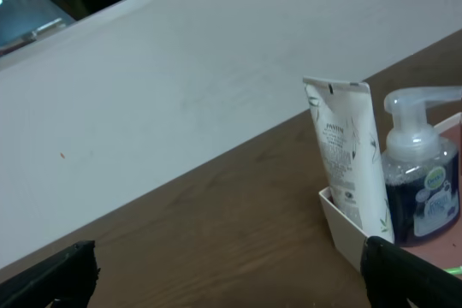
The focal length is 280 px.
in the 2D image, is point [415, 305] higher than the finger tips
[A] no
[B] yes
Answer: [A]
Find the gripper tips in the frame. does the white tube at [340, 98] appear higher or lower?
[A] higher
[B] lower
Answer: [A]
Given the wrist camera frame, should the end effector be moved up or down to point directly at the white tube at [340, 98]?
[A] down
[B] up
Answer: [B]
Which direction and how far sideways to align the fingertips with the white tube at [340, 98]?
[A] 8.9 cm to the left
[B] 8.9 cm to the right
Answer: [B]
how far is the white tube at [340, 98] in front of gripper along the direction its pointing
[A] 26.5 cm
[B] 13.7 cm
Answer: [B]
